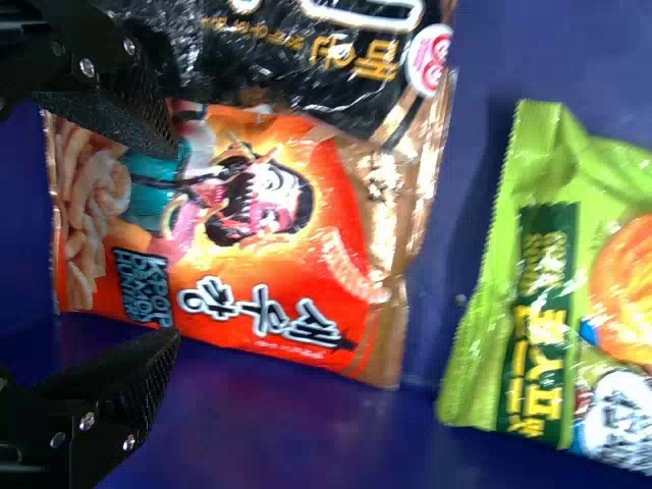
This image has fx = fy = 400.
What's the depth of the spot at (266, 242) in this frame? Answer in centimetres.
21.6
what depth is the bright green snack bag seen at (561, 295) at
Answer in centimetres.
18.1
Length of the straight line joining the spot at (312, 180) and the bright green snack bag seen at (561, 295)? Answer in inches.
5.1
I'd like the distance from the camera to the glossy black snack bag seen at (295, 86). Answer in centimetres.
18.4
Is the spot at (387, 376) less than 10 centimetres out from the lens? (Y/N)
N
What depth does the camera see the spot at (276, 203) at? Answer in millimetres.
211
